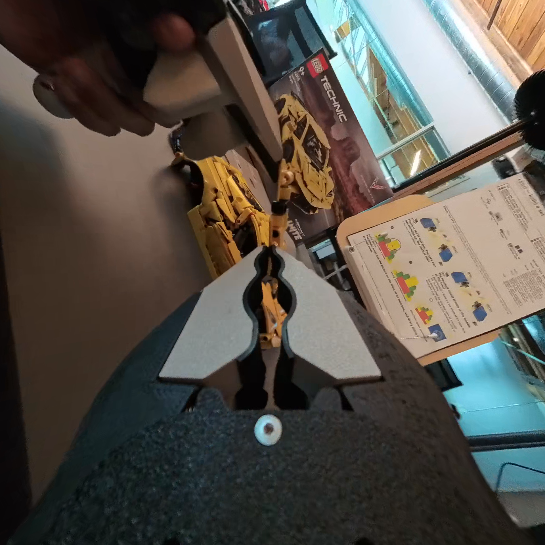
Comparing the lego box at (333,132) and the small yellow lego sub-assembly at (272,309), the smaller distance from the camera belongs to the small yellow lego sub-assembly.
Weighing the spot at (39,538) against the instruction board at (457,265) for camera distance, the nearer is the spot at (39,538).
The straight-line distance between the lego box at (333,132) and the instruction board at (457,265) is 15.9 in.
